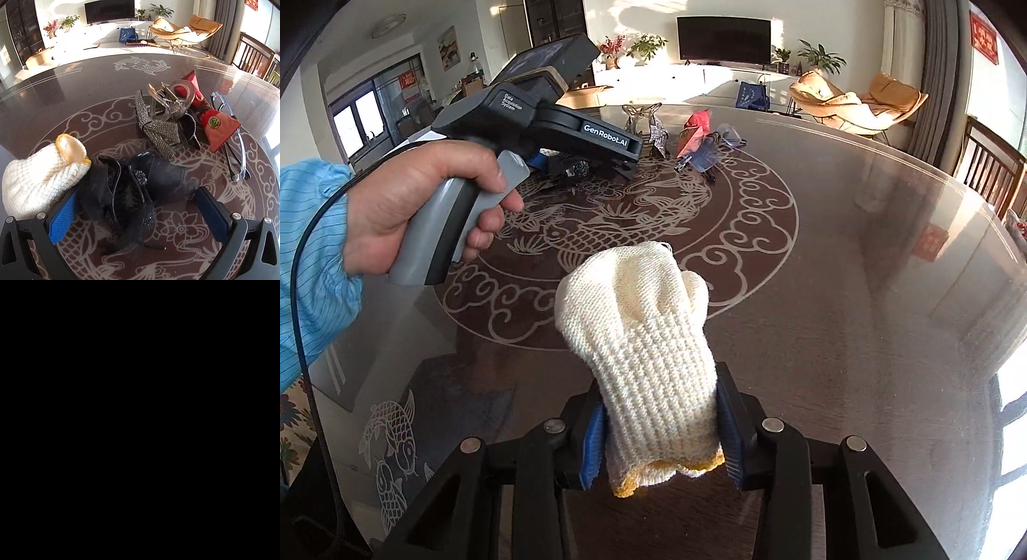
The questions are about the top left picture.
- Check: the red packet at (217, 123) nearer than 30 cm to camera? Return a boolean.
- true
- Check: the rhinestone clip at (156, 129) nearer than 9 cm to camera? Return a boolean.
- false
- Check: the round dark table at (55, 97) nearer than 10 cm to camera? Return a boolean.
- false
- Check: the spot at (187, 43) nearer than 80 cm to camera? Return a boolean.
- false
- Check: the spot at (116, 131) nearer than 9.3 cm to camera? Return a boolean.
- false
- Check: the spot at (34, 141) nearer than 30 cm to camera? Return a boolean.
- true
